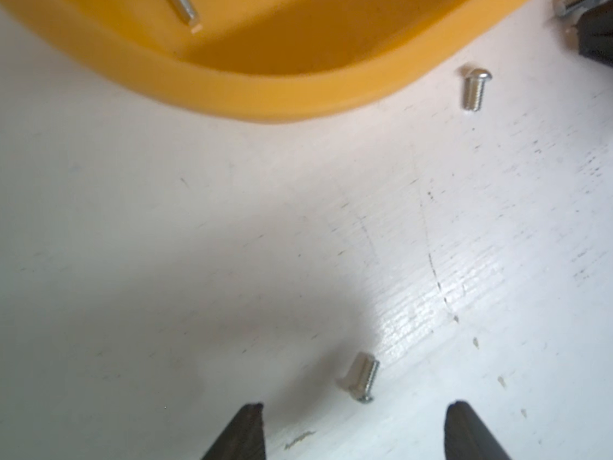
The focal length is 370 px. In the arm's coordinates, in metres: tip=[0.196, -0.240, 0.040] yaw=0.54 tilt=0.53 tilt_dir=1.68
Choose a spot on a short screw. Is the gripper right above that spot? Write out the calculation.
Short screw: pixel (362, 390)
Going straight down, the gripper lands at: (338, 369)
Error right in the picture ≈ 0.008 m
Error up in the picture ≈ -0.006 m
Picture right, in the arm's axes = (cos(yaw), sin(yaw)) = (cos(0.54), sin(0.54)) = (0.858, 0.514)
Picture up, in the arm's axes = (-sin(yaw), cos(yaw)) = (-0.514, 0.858)
Move = error right · picture right + error up · picture up = 0.008 · (0.858, 0.514) + (-0.006) · (-0.514, 0.858) = (0.010, -0.001) m
Goal = tip + move = (0.196, -0.240) + (0.010, -0.001) = (0.206, -0.241) m
Distance to move = √(0.010² + (-0.001)²) = 0.010 m
Lined up (within 0.02 m)? 0.010 < 0.02, so yes
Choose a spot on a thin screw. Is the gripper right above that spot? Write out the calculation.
Thin screw: pixel (479, 76)
Going straight down, the gripper lands at: (338, 369)
Error right in the picture ≈ 0.050 m
Error up in the picture ≈ 0.096 m
Picture right, in the arm's axes = (cos(yaw), sin(yaw)) = (cos(0.54), sin(0.54)) = (0.858, 0.514)
Picture up, in the arm's axes = (-sin(yaw), cos(yaw)) = (-0.514, 0.858)
Move = error right · picture right + error up · picture up = 0.050 · (0.858, 0.514) + 0.096 · (-0.514, 0.858) = (-0.006, 0.108) m
Goal = tip + move = (0.196, -0.240) + (-0.006, 0.108) = (0.190, -0.132) m
Distance to move = √((-0.006)² + 0.108²) = 0.108 m
Lined up (within 0.02 m)? 0.108 ≥ 0.02, so no
